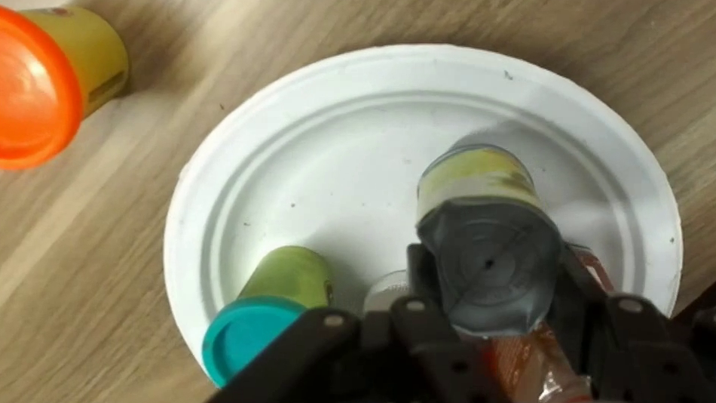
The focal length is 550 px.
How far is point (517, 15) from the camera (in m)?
0.204
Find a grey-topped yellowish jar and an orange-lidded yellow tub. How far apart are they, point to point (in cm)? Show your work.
Grey-topped yellowish jar: at (493, 247), depth ≈ 15.8 cm
Orange-lidded yellow tub: at (19, 84), depth ≈ 17.0 cm
Difference in the image plane ≈ 15.2 cm
Depth difference = 17.0 − 15.8 = 1.2 cm
Total distance = √(difference in the image plane² + depth difference²) = √(15.2² + 1.2²) = 15.2 cm
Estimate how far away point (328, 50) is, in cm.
21.2
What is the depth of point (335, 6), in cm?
20.5
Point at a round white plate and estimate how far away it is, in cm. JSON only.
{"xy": [343, 172], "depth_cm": 23.3}
